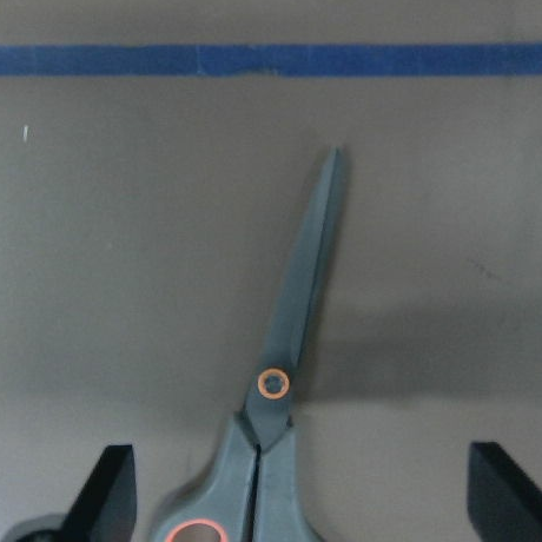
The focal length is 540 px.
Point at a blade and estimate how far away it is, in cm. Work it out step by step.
Pixel: (266, 415)
Edges: (259, 440), (333, 149)
Size in the image = √((333 - 259)² + (440 - 149)²) = 300 px
Real size ≈ 10.4 cm
Distance from the camera = focal length · real size / size in the image = 540 · 10.4 / 300 = 18.7 cm
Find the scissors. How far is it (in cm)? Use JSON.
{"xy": [245, 501], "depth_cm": 19.3}
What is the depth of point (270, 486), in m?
0.192
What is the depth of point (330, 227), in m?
0.184
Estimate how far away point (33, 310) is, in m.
0.197
